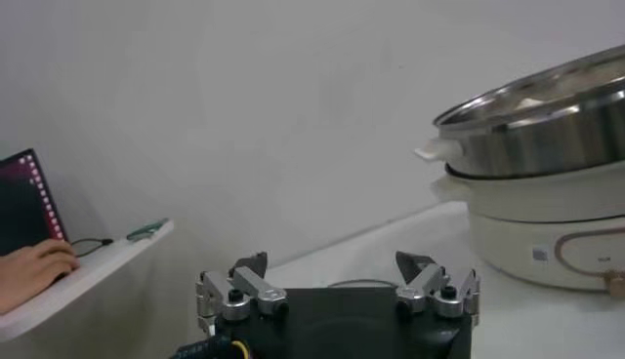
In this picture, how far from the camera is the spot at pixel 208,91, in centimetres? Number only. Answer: 72.5
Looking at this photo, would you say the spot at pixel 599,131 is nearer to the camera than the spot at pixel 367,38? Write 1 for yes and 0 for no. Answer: 1
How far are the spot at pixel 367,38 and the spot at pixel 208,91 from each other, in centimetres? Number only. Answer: 37.1
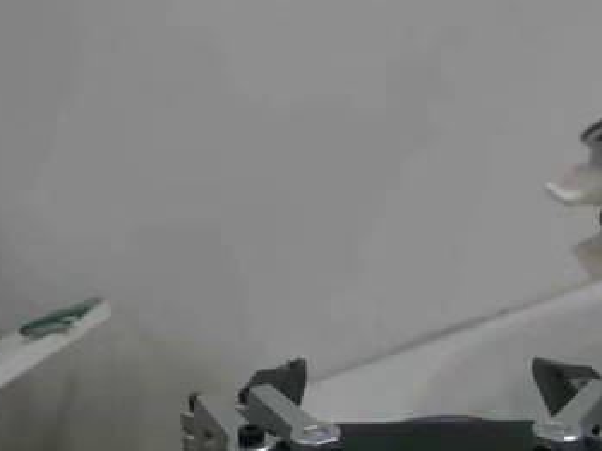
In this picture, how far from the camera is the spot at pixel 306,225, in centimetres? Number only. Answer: 74.8
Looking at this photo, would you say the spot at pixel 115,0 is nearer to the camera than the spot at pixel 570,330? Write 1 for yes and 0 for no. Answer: 0
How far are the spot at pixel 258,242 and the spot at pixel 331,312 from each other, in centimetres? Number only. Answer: 13.6
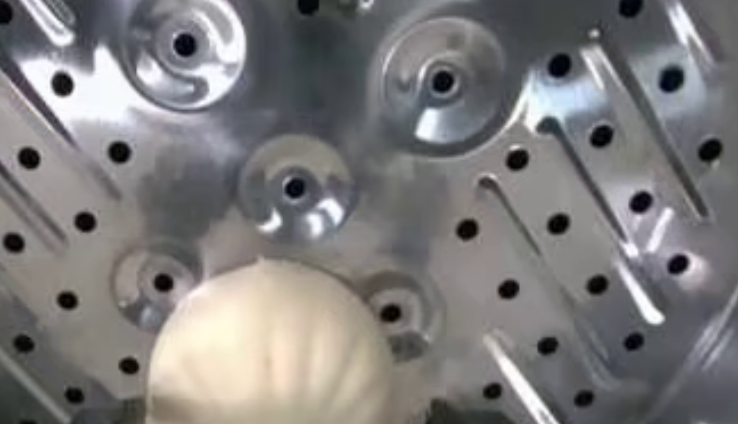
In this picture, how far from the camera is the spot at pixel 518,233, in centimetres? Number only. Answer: 23.8
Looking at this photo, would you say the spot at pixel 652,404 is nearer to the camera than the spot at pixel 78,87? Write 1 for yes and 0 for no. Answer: 0
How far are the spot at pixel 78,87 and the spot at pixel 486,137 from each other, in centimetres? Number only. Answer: 12.0
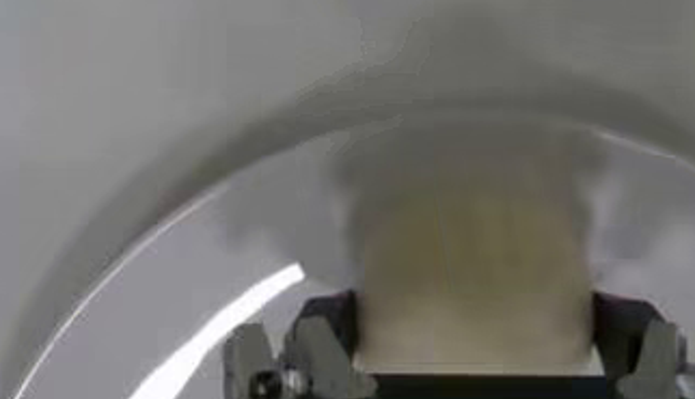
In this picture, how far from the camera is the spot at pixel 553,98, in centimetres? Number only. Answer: 24.3
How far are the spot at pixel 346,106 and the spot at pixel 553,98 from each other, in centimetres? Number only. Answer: 7.4
